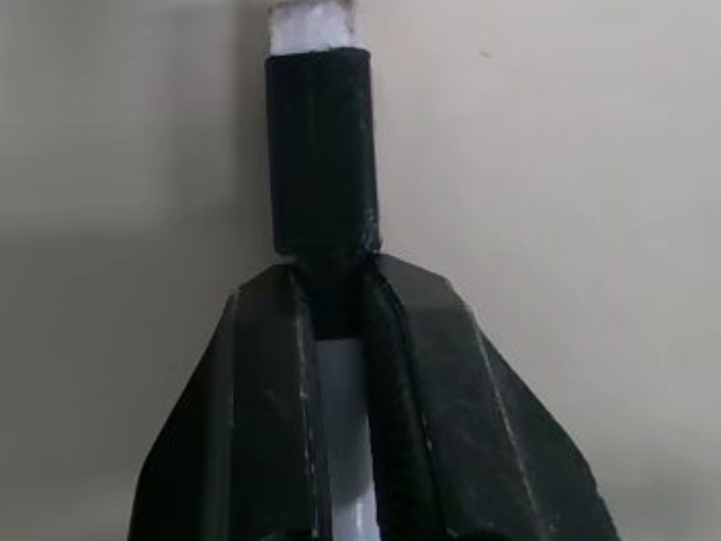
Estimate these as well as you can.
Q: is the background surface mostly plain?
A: yes, it's mostly plain and pale.
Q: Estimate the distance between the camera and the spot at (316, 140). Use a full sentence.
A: The picture puts the spot at (316, 140) at a depth of 3.7 inches.
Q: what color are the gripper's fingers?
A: they're black.
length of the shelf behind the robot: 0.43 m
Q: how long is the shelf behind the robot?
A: 0.43 m
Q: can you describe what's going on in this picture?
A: a dark gripper comes up from the bottom of the view, with a black and white object right at its fingertips. behind it is a plain, pale surface with some soft shadows.
